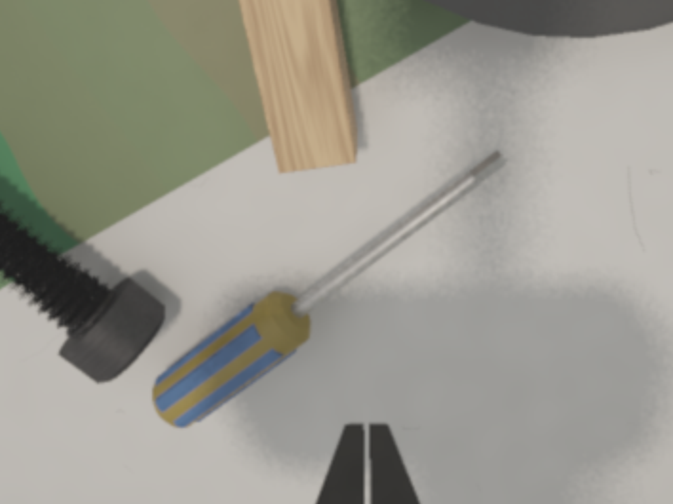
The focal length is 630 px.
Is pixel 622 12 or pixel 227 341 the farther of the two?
pixel 227 341

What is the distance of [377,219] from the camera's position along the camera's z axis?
199 mm

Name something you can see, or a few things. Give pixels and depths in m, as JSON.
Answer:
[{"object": "block", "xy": [301, 69], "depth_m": 0.151}, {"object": "screwdriver", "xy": [280, 322], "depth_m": 0.197}]

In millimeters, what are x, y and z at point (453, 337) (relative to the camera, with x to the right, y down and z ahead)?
(41, 30, 220)

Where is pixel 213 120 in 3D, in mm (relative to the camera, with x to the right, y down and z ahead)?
(-36, -39, 184)

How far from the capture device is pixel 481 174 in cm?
17.6

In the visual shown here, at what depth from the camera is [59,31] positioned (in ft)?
0.568

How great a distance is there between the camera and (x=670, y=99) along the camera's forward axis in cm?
17.5

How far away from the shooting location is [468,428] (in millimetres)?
241

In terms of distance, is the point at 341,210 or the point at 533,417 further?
the point at 533,417

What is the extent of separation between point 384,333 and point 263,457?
0.076 meters

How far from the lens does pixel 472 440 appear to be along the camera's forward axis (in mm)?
244

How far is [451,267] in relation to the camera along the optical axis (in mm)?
206

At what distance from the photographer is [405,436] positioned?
0.244 meters

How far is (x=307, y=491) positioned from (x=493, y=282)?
121mm

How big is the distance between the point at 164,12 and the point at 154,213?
0.206ft

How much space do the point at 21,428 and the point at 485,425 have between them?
0.178m
